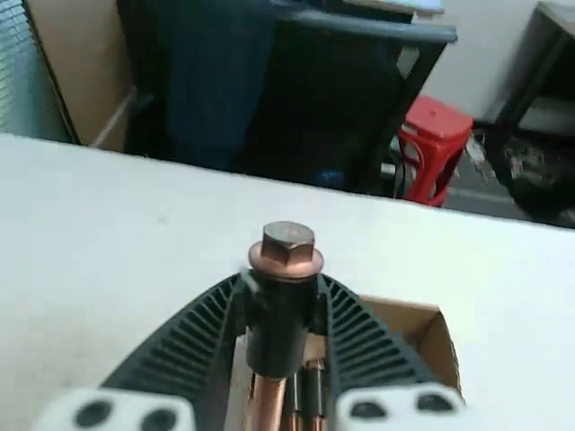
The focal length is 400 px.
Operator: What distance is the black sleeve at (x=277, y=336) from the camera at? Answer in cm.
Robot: Close to 12.4 cm.
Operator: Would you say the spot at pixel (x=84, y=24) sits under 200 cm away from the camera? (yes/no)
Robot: yes
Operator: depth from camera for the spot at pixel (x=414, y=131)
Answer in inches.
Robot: I'd say 48.0 in.
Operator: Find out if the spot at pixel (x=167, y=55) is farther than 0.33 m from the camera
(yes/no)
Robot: yes
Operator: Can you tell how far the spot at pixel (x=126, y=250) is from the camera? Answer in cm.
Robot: It's about 39.8 cm away.
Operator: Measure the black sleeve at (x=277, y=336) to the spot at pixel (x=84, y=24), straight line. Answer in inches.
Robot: 50.4 in
